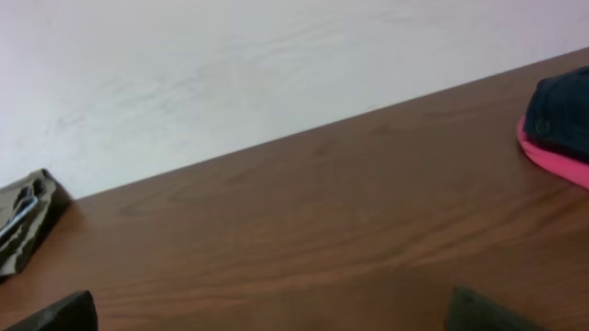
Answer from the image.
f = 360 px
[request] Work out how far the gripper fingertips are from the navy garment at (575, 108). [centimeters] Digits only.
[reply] 33.9
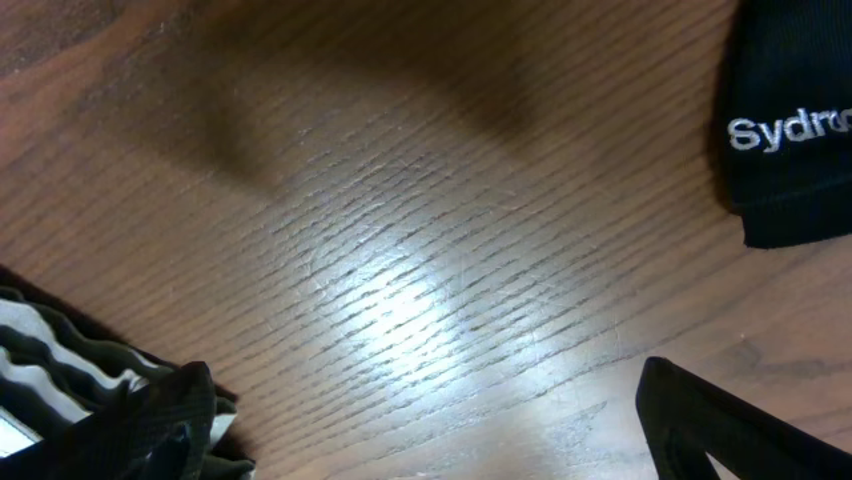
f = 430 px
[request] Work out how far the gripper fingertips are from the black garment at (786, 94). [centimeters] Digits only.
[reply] 12.6
